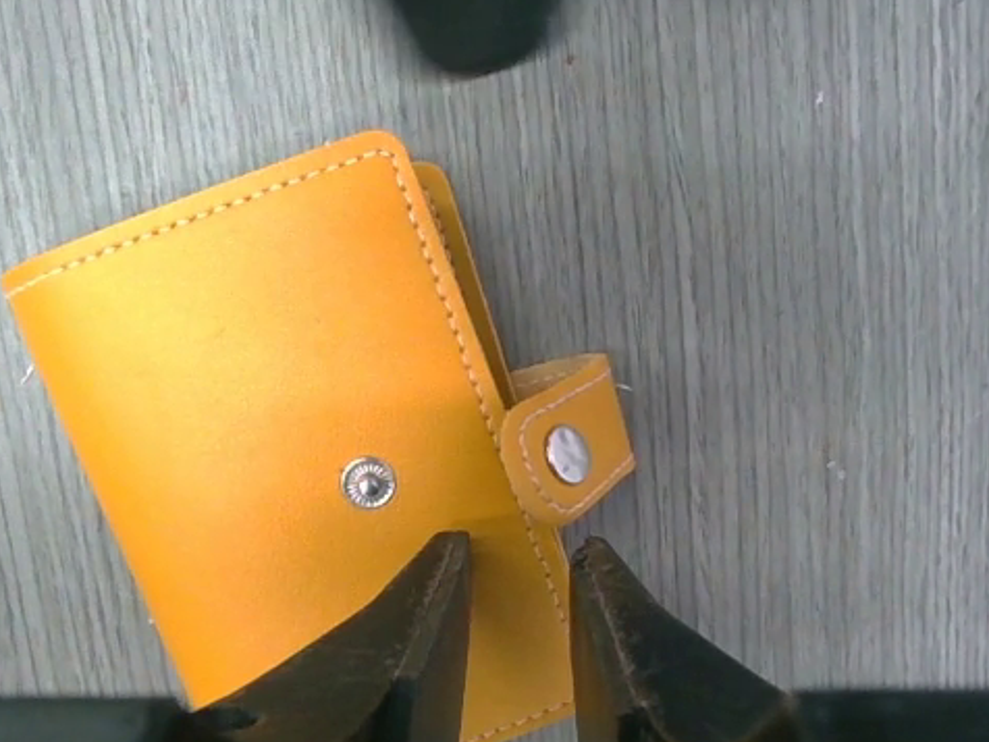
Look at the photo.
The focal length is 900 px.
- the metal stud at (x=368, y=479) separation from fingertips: 1.1 inches.
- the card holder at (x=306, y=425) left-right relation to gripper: Left.
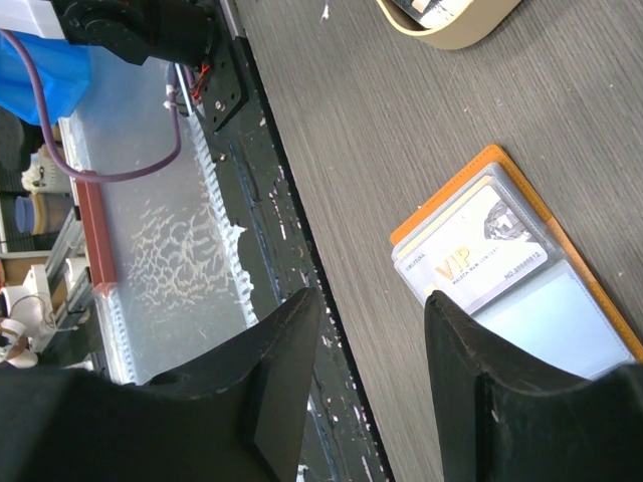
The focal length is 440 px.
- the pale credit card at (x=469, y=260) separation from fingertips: 5.1 inches.
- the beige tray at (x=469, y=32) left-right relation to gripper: Right.
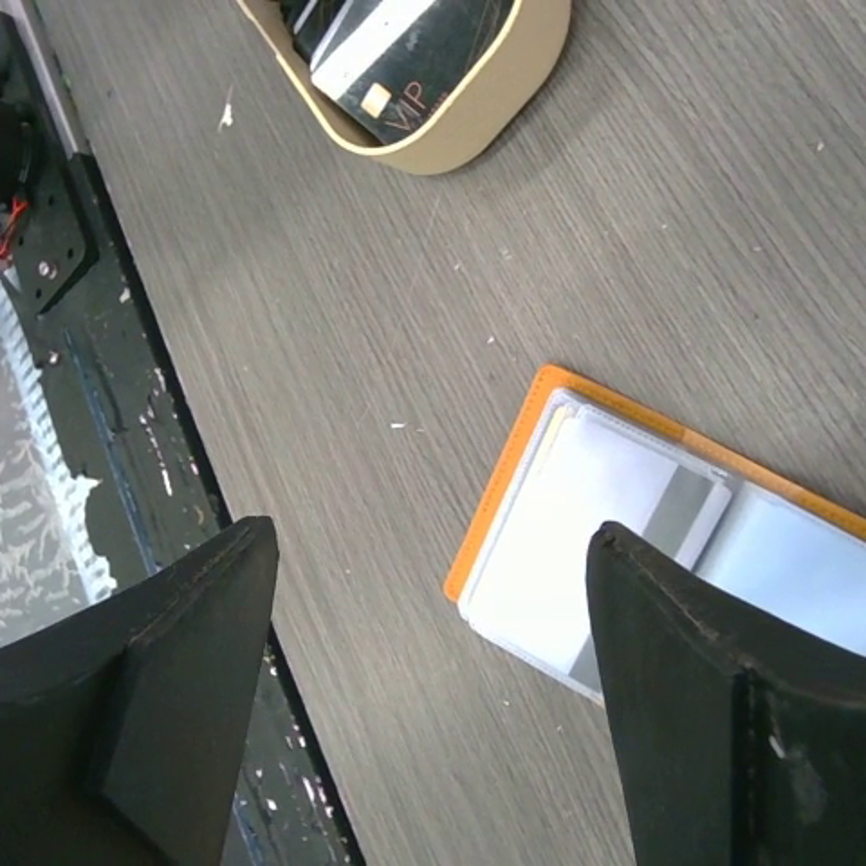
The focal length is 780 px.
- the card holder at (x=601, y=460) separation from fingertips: 5.1 inches.
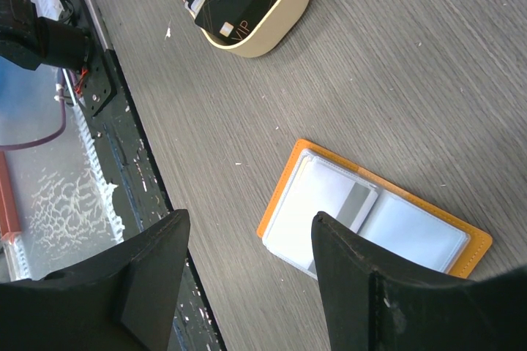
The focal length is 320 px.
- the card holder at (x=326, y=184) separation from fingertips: 4.6 inches.
